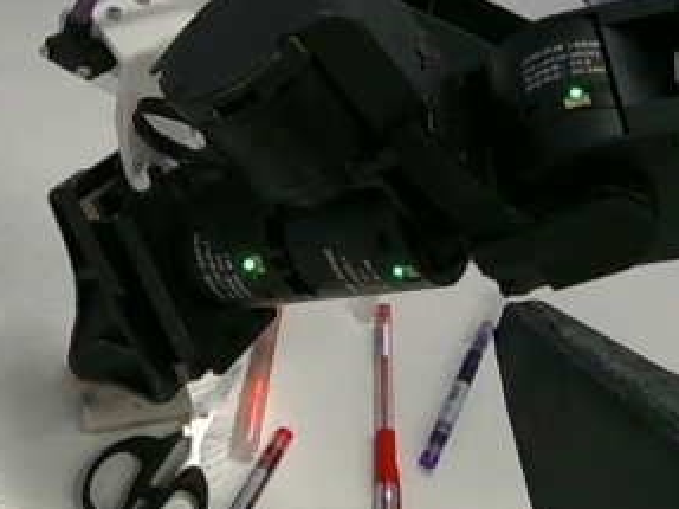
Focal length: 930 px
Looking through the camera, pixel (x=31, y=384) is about 43.9 centimeters away.
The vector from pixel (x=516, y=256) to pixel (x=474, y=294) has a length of 30.3 centimeters.
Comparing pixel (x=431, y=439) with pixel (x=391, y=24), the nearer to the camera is pixel (x=391, y=24).
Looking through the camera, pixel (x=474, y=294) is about 59.1 centimeters away.
